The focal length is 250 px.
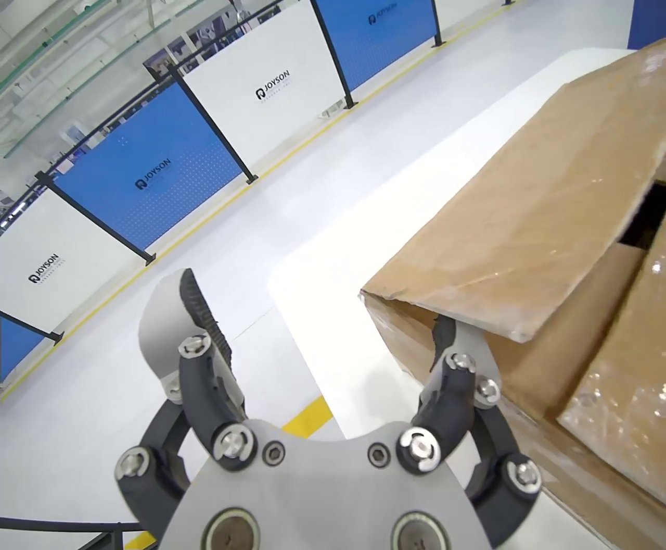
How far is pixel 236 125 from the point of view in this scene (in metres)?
2.350

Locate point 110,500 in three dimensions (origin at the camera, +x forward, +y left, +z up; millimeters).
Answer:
(1092, 1043, -1088)

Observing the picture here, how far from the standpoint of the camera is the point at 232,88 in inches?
85.98

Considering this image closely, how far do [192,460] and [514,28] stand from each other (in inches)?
176.53

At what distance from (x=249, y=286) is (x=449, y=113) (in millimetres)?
1938

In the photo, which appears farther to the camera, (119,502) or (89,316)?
(89,316)

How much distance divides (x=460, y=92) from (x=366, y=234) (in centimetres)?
229.7

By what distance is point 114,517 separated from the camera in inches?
40.45

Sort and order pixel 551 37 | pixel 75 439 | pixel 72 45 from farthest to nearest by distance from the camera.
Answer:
1. pixel 72 45
2. pixel 551 37
3. pixel 75 439

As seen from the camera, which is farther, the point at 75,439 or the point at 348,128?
the point at 348,128

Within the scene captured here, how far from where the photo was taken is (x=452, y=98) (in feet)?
6.315

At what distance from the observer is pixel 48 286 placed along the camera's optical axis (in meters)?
2.323

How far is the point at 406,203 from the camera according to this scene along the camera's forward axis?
464 mm

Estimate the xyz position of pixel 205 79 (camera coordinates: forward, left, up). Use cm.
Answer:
(206.8, 101.6, 172.4)

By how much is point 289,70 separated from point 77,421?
10.967 ft

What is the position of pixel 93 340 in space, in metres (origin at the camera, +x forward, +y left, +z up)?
(2.115, 2.042, -0.554)

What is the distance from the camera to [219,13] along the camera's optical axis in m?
3.097

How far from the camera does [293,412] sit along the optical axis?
100.6cm

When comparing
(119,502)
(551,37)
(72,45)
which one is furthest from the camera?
(72,45)

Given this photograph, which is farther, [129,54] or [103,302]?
[129,54]

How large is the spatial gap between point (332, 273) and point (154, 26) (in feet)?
15.959

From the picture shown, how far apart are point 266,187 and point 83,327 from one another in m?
2.312

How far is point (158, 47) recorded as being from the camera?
3.135 meters
